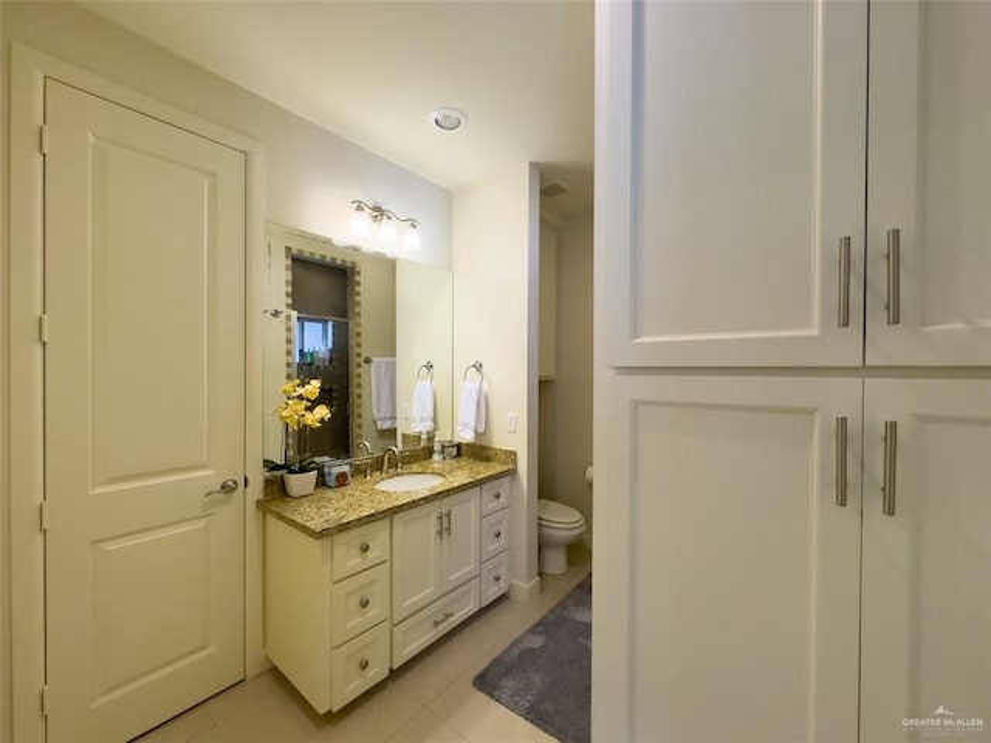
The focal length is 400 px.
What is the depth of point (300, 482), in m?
1.858
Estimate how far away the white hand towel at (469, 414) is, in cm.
256.8
